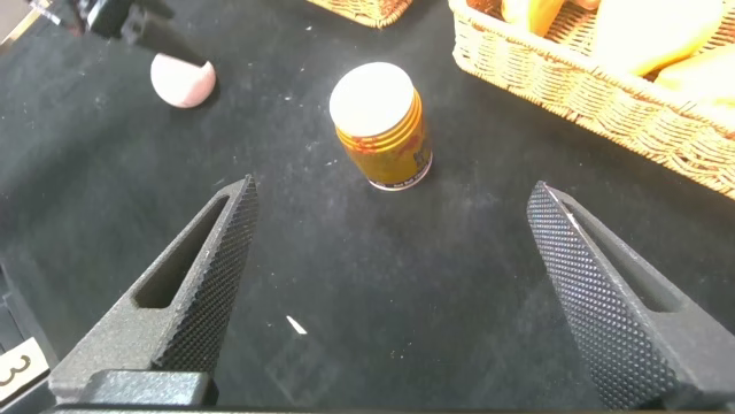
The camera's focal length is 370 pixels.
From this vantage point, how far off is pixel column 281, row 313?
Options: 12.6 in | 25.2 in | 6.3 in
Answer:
12.6 in
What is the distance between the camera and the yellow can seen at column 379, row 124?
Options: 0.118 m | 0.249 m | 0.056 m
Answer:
0.249 m
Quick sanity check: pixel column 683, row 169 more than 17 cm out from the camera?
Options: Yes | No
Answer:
Yes
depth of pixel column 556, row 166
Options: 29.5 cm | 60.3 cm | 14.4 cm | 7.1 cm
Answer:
29.5 cm
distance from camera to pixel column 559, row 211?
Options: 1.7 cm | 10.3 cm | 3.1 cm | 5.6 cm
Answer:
10.3 cm
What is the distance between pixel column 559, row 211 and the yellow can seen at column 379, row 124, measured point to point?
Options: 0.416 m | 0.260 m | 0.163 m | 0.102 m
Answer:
0.163 m
